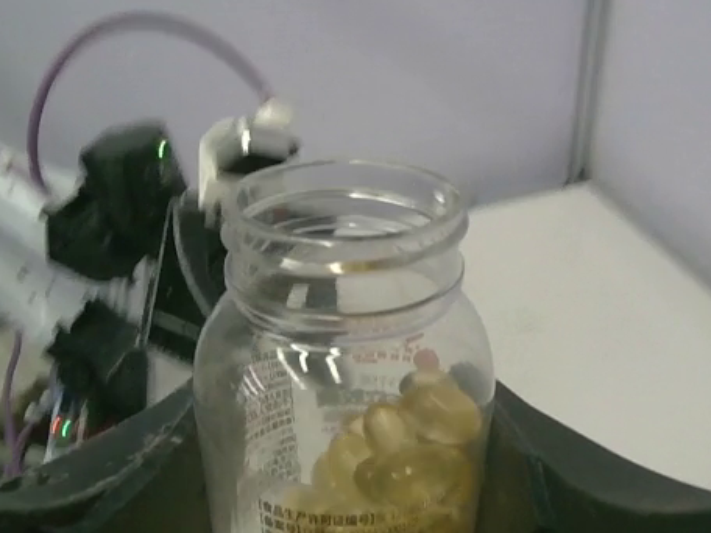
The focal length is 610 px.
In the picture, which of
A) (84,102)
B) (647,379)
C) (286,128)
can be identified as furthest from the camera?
(84,102)

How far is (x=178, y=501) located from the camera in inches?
3.52

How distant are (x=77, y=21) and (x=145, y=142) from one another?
0.41m

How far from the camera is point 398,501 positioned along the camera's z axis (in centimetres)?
8.8

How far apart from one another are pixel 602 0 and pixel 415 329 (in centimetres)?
97.5

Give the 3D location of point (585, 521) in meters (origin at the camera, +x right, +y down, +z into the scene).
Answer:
(0.023, 0.026, 0.060)

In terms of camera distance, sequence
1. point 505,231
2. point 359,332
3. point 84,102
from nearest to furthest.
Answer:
point 359,332
point 84,102
point 505,231

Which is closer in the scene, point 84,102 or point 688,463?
point 688,463

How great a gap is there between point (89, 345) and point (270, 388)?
1.316 ft

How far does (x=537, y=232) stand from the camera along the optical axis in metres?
0.89

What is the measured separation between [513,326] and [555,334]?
0.164 ft

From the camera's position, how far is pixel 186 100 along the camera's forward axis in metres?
0.85

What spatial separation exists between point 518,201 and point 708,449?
48.0 cm

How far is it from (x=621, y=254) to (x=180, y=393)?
81.5cm

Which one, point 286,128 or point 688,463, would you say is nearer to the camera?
point 286,128

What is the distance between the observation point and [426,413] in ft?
0.29

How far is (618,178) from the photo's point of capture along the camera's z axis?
1.00 meters

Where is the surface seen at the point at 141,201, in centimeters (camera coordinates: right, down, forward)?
(-14.8, -4.4, 41.9)

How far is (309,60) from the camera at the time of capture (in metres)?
0.86

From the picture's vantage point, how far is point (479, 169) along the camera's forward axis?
1.03m

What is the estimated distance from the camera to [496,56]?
0.92m

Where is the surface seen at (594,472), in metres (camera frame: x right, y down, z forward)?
(0.031, 0.027, 0.077)

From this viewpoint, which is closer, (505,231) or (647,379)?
(647,379)
